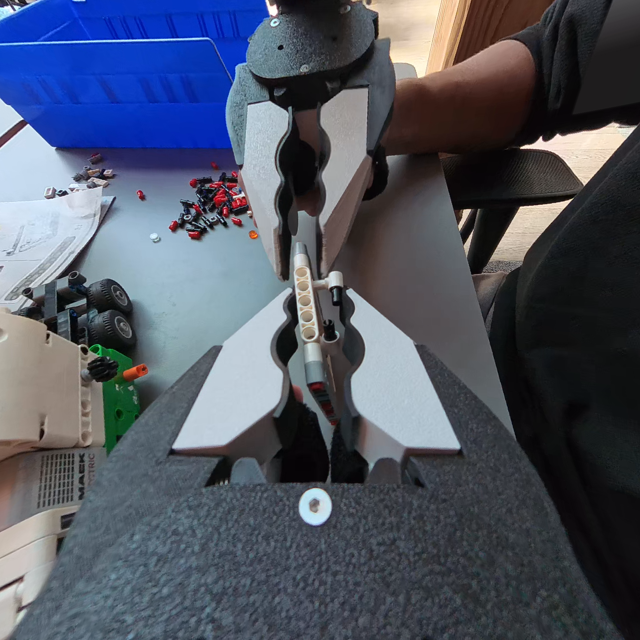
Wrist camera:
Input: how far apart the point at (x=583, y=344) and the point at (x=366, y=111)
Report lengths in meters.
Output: It's about 0.241m.
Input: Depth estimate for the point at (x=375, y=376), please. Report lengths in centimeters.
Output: Somewhere near 8.3cm.
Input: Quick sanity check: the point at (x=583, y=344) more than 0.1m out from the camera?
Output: Yes
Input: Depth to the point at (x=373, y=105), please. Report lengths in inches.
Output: Somewhere near 5.4in.
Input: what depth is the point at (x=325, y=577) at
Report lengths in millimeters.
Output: Approximately 42mm.
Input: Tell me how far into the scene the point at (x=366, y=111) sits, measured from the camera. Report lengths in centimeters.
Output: I'd estimate 13.7cm.
